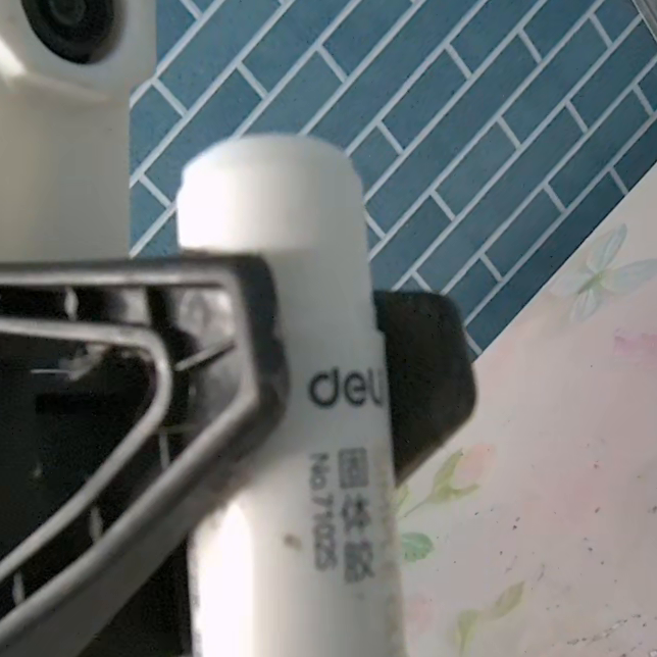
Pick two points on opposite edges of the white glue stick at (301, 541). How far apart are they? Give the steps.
Physical size ≈ 2.2 cm
Opposite edges: (192, 548), (393, 536)
Size in pixels = √((393 − 192)² + (548 − 536)²) = 201 px
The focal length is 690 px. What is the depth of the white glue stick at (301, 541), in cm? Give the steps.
Depth = focal length × physical size / size in pixels = 690 × 2.2 / 201 = 7.6 cm
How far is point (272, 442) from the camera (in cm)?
7.2
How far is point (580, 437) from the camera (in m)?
0.496
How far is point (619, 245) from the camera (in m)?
0.614
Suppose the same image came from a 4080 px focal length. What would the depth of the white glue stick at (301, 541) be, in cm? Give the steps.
Depth = focal length × physical size / size in pixels = 4080 × 2.2 / 201 = 44.7 cm
